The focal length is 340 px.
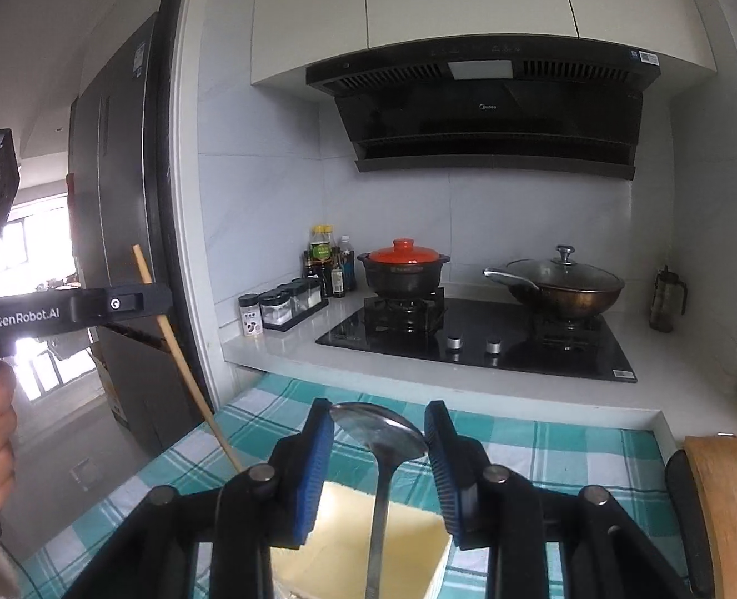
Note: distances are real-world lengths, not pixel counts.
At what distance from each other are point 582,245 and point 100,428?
2.741 meters

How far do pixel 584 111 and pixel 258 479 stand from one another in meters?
1.018

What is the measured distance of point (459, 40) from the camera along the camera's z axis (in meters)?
0.596

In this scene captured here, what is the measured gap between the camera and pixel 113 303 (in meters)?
0.139

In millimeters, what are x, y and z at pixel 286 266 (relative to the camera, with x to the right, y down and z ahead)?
(-271, -109, 1113)

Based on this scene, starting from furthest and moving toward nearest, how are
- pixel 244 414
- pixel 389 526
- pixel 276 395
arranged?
pixel 276 395 → pixel 244 414 → pixel 389 526

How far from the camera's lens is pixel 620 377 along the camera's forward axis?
557mm

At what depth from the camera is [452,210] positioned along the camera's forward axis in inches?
42.91

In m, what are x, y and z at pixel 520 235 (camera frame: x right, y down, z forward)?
(0.489, -0.212, 1.015)

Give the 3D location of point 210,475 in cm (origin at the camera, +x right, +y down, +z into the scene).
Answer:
(-27.2, 29.4, 47.9)

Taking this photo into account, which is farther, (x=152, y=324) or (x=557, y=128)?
(x=152, y=324)

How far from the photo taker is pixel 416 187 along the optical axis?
1.119 metres

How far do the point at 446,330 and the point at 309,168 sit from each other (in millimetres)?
763

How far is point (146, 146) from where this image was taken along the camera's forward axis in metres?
0.721

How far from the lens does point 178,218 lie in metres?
0.717

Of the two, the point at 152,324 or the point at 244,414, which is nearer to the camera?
the point at 244,414

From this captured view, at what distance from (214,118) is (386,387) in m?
0.797

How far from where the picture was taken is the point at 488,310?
97.9cm

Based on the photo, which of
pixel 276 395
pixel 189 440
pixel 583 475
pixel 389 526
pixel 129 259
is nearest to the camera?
pixel 389 526

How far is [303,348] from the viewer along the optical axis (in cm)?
82.2

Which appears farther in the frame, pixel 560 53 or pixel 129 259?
pixel 129 259

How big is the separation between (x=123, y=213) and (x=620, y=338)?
1.514m

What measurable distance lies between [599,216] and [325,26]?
0.982 meters
